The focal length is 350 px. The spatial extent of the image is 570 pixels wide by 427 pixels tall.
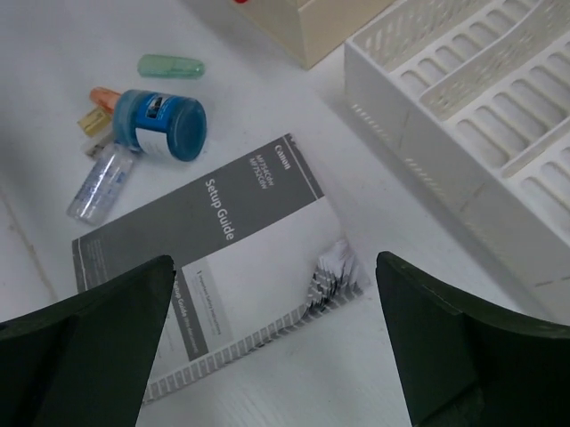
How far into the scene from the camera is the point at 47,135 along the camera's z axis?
0.430m

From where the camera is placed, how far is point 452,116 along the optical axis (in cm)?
34.5

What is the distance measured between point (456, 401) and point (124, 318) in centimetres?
8.9

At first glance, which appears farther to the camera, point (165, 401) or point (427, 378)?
point (165, 401)

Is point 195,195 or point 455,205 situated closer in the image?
point 455,205

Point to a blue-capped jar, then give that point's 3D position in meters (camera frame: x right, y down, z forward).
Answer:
(160, 124), at (-0.119, -0.086, 0.331)

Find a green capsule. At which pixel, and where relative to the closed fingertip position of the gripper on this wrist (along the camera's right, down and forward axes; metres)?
[171,66], offset (-0.133, -0.198, 0.269)

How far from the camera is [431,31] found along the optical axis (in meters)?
0.360

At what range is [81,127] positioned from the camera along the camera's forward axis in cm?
41.1

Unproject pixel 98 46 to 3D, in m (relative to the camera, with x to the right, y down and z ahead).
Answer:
(-0.251, -0.226, 0.465)

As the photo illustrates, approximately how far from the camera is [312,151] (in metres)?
0.365

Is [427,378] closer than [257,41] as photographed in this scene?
Yes

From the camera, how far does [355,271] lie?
27.1 centimetres

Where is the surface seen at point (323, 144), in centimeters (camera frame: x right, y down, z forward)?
(3.8, -7.4, 36.5)

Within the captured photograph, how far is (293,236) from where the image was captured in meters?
0.326

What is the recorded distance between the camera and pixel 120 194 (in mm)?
385

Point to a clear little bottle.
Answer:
(100,182)

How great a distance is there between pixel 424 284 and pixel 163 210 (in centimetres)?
31.2

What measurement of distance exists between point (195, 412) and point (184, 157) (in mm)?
239

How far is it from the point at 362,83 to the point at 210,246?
207 mm
